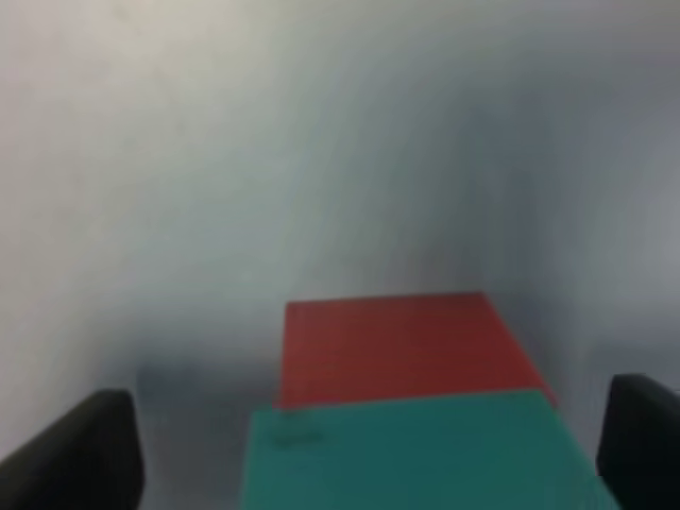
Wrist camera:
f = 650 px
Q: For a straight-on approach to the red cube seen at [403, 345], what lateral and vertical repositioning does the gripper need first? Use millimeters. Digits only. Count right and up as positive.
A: (8, 16)
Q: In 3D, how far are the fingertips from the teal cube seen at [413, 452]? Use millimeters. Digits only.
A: 37
